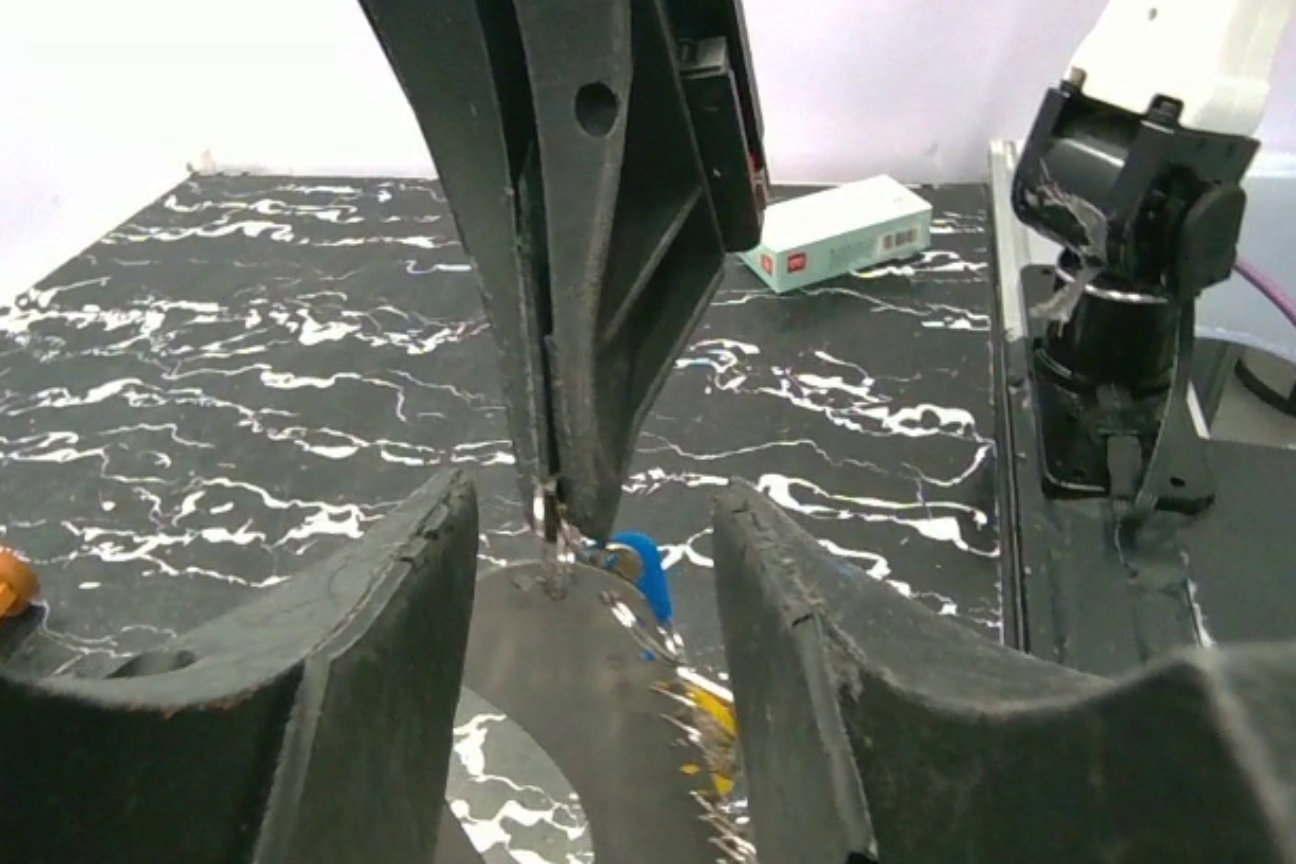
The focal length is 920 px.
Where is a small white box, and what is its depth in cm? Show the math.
Pixel: (850, 225)
Endpoints: (743, 257), (930, 206)
Size in pixels = sqrt((930 - 743)^2 + (257 - 206)^2) = 194 px
True size: about 12.4 cm
Depth = focal length * true size / size in pixels = 920 * 12.4 / 194 = 58.8 cm
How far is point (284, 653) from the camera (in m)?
0.075
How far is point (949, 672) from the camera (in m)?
0.070
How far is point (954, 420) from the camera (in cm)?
46.6
